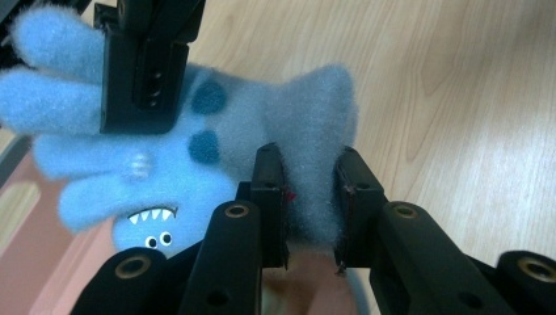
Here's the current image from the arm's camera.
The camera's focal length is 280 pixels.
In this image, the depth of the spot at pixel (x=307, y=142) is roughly 8.6 cm.
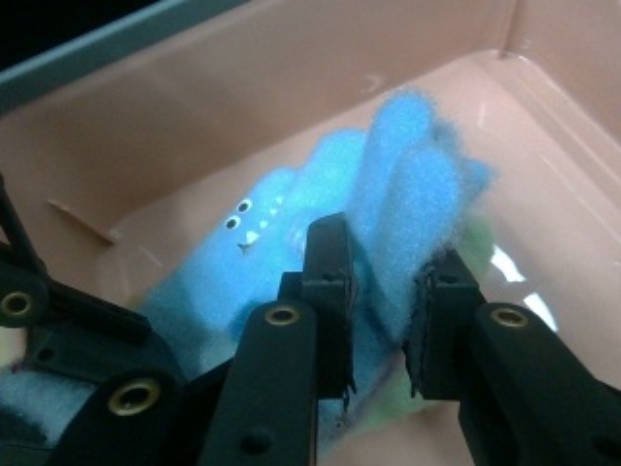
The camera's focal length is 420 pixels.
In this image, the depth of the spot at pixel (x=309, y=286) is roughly 7.5 cm.
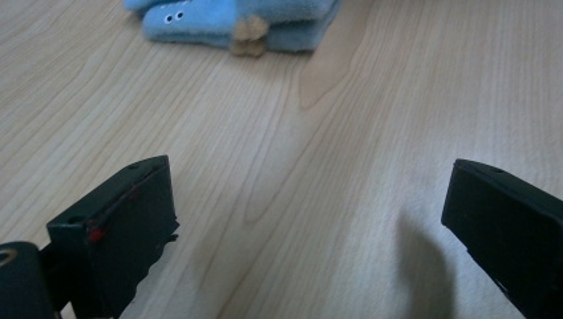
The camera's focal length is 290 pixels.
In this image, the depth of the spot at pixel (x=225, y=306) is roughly 9.4 cm.
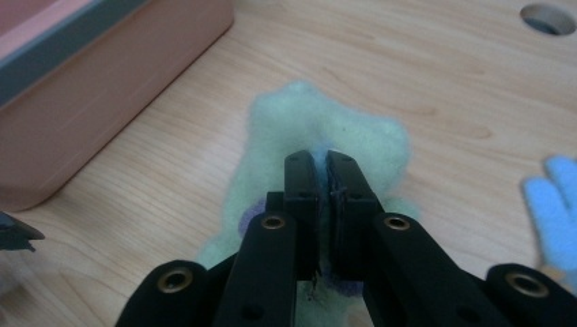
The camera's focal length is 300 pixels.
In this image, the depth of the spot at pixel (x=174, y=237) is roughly 18.4 cm.
